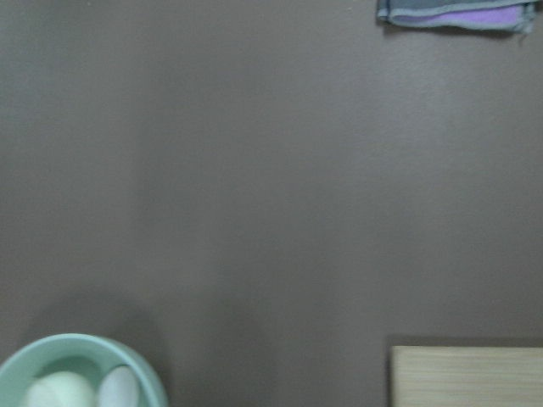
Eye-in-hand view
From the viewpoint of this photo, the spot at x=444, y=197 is 0.30 metres away.
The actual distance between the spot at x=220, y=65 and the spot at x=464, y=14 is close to 0.21 metres.
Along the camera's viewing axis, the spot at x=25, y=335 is 0.33 metres out.
